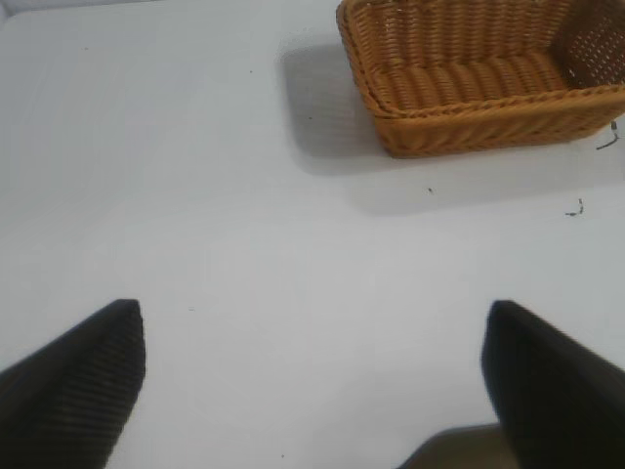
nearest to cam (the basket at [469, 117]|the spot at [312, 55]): basket at [469, 117]
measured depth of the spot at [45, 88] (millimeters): 512
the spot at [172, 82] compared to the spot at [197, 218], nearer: spot at [197, 218]
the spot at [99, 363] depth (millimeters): 100
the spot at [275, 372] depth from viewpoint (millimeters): 337
